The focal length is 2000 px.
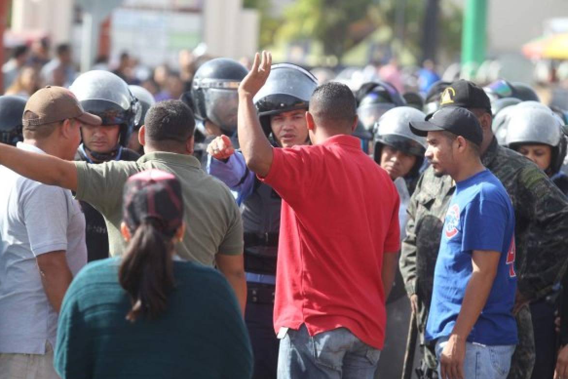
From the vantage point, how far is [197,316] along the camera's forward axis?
6.58 metres

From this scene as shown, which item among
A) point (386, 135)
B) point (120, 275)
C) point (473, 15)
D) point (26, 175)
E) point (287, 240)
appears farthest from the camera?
point (473, 15)

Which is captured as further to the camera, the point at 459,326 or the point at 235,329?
the point at 459,326

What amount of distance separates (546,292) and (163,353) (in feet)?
14.6

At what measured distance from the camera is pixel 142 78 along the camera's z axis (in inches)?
1463

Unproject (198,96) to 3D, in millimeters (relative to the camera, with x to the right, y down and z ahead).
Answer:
(-605, -662, 14241)

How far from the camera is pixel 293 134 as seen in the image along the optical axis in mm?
11953

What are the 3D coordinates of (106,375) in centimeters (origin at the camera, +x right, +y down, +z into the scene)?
(-59, 61, 662)

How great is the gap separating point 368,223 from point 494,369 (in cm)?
93

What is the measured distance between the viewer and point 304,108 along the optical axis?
484 inches

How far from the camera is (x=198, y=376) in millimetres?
6692

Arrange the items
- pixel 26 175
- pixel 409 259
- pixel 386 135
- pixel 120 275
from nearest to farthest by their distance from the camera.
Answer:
pixel 120 275 < pixel 26 175 < pixel 409 259 < pixel 386 135

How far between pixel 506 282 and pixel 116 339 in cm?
362

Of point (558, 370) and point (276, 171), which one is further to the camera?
point (558, 370)

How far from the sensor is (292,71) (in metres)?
12.7

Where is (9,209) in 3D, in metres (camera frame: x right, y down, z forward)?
(-1.24, 0.09, 9.07)

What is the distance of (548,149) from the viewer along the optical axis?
521 inches

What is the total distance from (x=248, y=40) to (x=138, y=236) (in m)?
67.5

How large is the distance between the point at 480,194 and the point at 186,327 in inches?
125

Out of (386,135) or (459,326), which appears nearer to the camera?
(459,326)

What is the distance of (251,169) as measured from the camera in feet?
29.2

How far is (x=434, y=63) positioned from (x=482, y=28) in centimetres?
2328

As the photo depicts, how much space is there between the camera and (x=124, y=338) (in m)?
6.55
